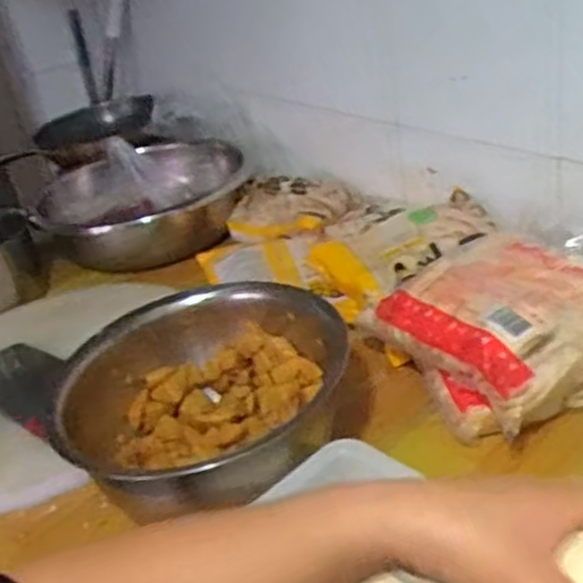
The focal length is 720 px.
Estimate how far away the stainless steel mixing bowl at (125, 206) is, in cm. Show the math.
Opposite edges: (30, 219), (237, 195)
Actual size: about 37.6 cm
Apparent size = sqrt((237 - 30)^2 + (219 - 195)^2) = 208 px
Distance = focal length * actual size / apparent size = 720 * 37.6 / 208 = 130.2 cm
